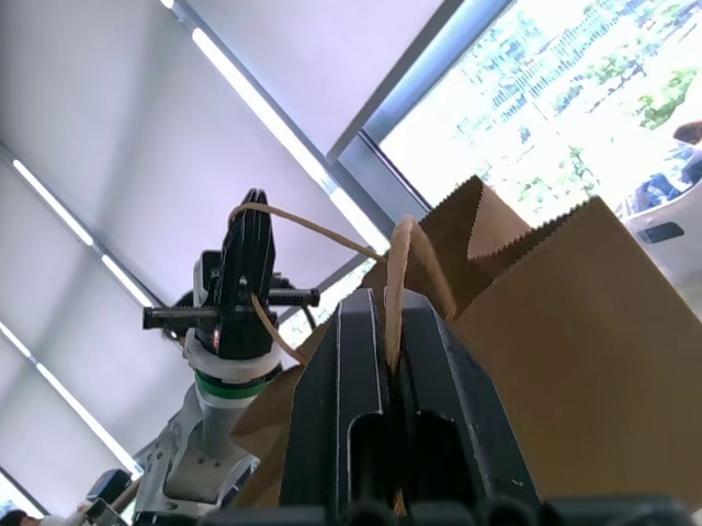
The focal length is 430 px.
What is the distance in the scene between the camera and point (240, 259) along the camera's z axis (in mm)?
268

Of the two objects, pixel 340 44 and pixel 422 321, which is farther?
pixel 340 44

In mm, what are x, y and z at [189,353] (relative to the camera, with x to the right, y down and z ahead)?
(-108, 62, 298)

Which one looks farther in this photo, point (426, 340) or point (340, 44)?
point (340, 44)

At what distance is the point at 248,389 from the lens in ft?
1.001

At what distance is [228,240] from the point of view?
0.271 metres

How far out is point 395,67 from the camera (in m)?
0.949

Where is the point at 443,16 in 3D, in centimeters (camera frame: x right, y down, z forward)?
(19.7, -49.5, 85.5)

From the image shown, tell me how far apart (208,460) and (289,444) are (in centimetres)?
30.1

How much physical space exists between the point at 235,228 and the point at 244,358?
0.090 metres

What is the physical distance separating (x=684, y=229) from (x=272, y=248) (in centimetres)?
41.4

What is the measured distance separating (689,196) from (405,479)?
48.7 centimetres

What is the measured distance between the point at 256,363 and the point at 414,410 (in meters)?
0.249

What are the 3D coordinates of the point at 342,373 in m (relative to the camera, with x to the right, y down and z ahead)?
(0.000, 0.017, 0.066)

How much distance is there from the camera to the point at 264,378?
0.310m

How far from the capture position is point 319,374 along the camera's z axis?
7.0 centimetres

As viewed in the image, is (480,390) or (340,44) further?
(340,44)

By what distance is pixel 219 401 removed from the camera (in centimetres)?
30.4

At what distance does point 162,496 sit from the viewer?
299 mm

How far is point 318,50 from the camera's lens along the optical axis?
1.029m

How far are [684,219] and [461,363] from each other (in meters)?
0.478
